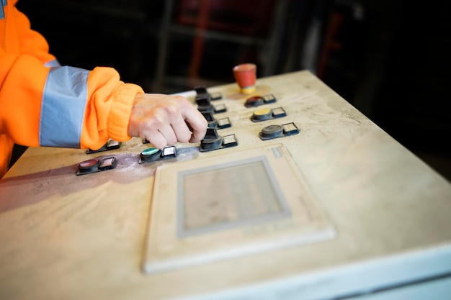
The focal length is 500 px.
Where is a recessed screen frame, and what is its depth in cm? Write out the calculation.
Location: (236, 227)
Opposite edges: (148, 226), (313, 194)
Apparent span = √((313 − 148)² + (226 − 194)²) = 168 px
True span ≈ 19.4 cm
Distance from the camera = focal length × true span / apparent span = 500 × 19.4 / 168 = 57.7 cm
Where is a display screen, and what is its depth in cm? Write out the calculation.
Location: (228, 197)
Opposite edges: (179, 204), (279, 188)
Apparent span = √((279 − 179)² + (204 − 188)²) = 101 px
True span ≈ 12.4 cm
Distance from the camera = focal length × true span / apparent span = 500 × 12.4 / 101 = 61.4 cm
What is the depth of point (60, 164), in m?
0.77
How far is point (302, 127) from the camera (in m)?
0.73
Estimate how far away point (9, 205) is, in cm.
68.9
